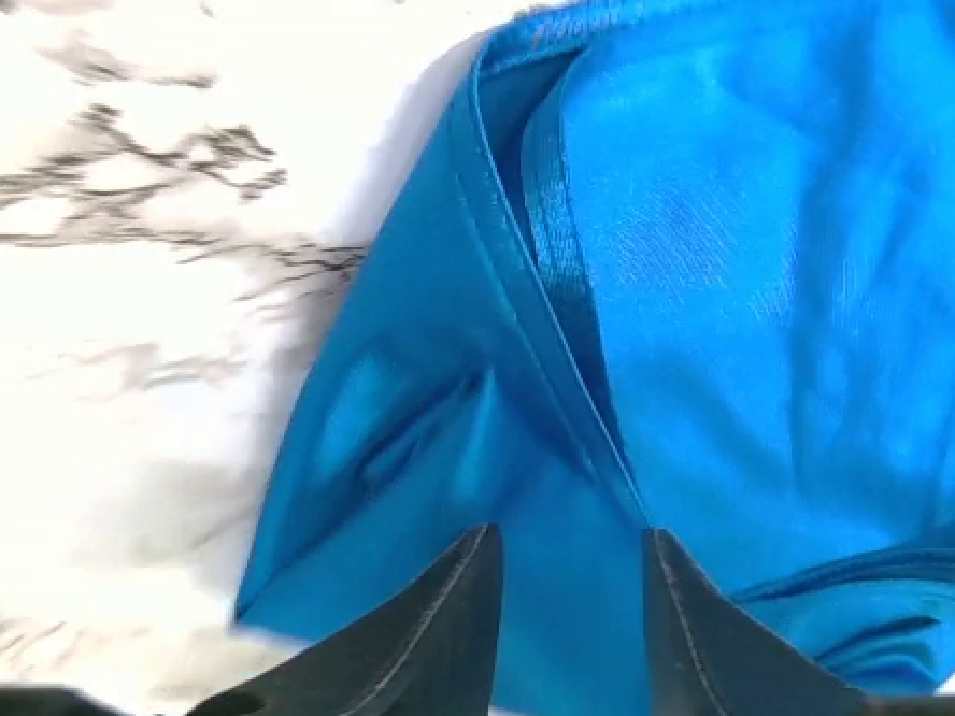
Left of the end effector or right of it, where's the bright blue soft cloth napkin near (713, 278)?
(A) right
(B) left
A
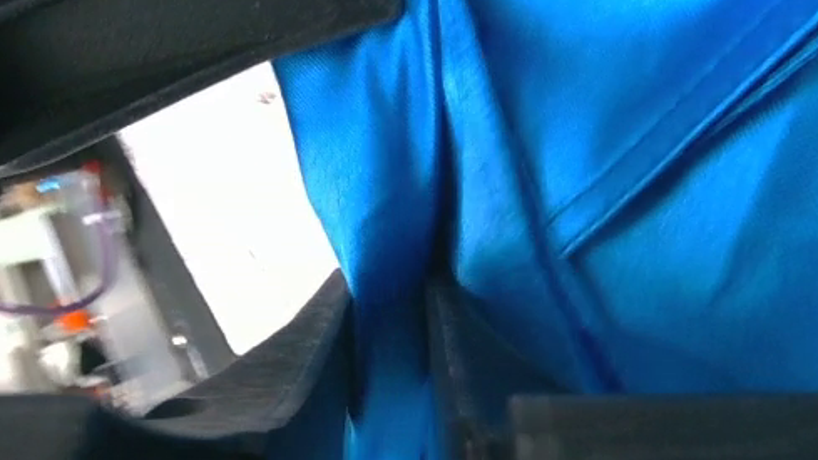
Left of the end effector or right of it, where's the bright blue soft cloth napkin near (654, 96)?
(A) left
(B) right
B
